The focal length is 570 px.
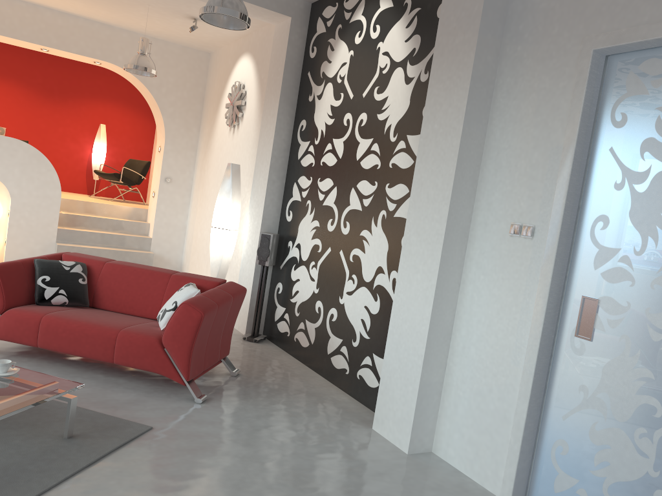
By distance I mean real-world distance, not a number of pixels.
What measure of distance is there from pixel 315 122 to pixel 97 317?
2.68 meters

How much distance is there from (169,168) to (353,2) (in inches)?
177

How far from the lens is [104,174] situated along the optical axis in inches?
390

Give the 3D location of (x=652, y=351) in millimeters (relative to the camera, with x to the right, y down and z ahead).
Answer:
(1489, 477, 2654)

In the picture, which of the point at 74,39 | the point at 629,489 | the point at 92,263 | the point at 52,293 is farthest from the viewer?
the point at 74,39

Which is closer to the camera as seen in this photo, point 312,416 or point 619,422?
point 619,422

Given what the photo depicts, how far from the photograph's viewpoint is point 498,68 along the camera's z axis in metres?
3.54

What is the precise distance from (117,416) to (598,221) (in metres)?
2.98

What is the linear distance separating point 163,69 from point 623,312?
7.43 m

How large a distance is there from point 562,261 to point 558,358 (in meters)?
0.52

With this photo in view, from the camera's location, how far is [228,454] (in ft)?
10.6

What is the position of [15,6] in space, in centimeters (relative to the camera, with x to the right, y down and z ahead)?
(-407, -312, 739)

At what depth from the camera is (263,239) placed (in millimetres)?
5730

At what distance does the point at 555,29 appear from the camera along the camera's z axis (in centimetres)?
320

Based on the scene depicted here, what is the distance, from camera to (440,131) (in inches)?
144

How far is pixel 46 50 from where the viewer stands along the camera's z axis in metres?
7.81

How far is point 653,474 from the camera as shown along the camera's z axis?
260 centimetres

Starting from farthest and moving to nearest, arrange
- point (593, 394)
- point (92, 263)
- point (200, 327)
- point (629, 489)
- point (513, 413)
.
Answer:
point (92, 263) → point (200, 327) → point (513, 413) → point (593, 394) → point (629, 489)

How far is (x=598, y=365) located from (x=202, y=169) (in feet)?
22.1

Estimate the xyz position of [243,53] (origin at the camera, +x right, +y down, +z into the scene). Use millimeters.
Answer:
(-1142, -2541, 7475)

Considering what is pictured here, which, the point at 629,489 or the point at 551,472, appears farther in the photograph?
the point at 551,472

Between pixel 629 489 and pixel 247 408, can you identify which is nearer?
pixel 629 489

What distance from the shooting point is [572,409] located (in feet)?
9.77
